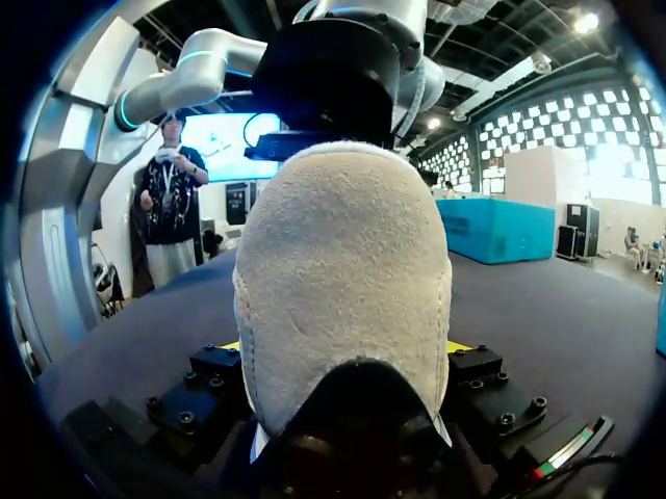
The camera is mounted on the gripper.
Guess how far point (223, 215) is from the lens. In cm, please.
Somewhere near 410.5 centimetres.
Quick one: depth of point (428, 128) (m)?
Approximately 6.104 metres.
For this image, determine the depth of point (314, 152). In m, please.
Looks like 0.061 metres.
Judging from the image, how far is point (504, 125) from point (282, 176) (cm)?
roughly 709.7 centimetres
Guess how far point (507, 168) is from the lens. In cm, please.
Its depth is about 447.0 centimetres.
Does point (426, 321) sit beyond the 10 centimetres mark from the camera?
No
